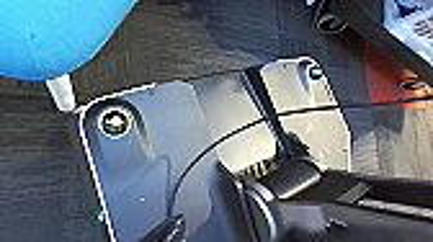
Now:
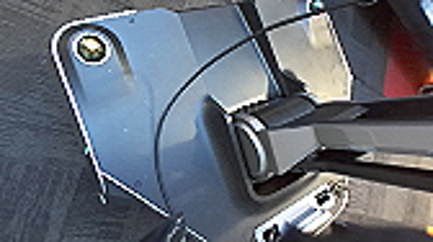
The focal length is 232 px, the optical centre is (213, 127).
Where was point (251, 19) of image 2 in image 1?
[256, 84]
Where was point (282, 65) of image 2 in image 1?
[287, 129]
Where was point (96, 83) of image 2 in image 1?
[117, 154]
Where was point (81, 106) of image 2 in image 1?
[101, 176]
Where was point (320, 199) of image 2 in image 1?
out of view
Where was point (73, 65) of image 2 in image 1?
[97, 139]
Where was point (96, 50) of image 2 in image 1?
[119, 123]
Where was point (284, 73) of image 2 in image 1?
[288, 135]
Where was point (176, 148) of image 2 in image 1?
[189, 214]
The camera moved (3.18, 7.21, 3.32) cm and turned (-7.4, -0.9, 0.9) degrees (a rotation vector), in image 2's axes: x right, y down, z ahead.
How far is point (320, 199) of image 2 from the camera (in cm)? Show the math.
Same point in image 1: out of view, so can't triangulate
Depth ≈ 53.9 cm
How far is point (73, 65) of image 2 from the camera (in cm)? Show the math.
Same point in image 1: (97, 139)
Lens distortion: small
With the camera's turn undone = (97, 139) rotated by (7.4, 0.9, -0.9) degrees = (101, 111)
Disparity in y = 111 − 65 = 46 px
Pixels from centre = 111 − 127 = -16 px
Depth = (focal length × move down − pixels from centre × move ahead) / disparity = (232 × 7.21 − (-16) × 3.32) / 46 = (1672.72 − (-53.12)) / 46 = 1725.84 / 46 = 37.5 cm
